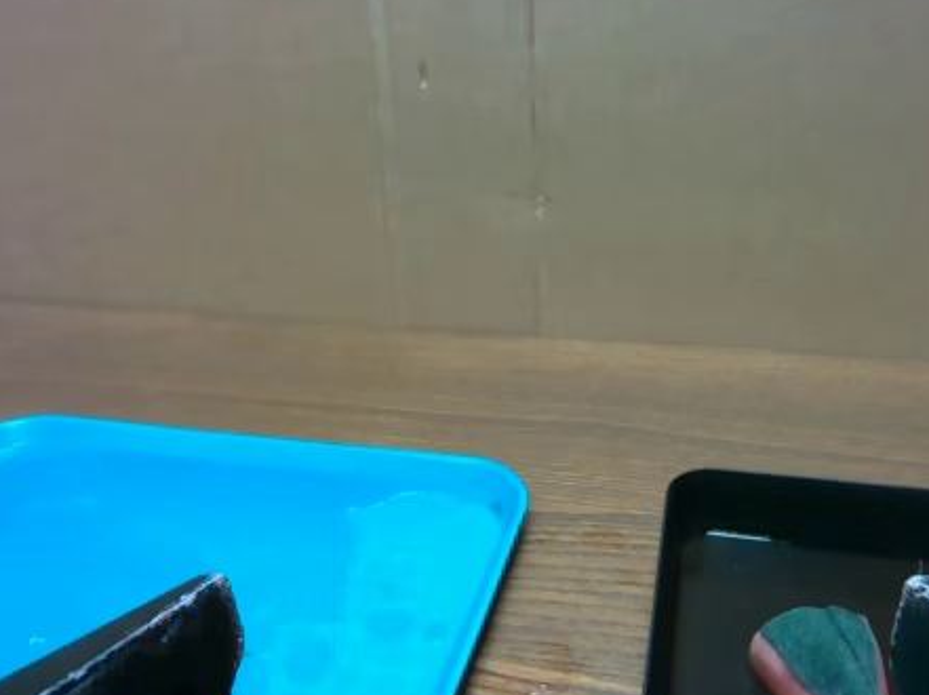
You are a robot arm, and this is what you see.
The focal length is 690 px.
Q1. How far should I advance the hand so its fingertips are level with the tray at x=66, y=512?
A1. 26.5 centimeters

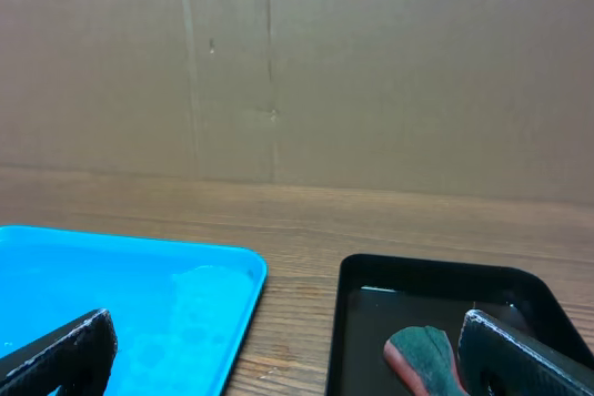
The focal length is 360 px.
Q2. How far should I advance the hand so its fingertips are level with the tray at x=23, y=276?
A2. 26.5 centimeters

